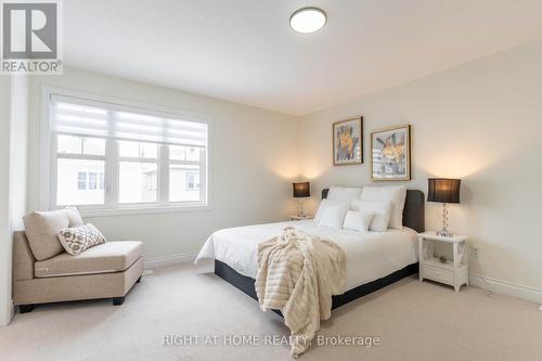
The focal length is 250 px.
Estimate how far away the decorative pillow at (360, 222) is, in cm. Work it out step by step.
Opposite edges: (343, 221), (372, 221)
Physical size ≈ 36.3 cm
Size in the image = 372 - 343 = 29 px
Depth = focal length × physical size / size in the image = 250 × 36.3 / 29 = 312.9 cm
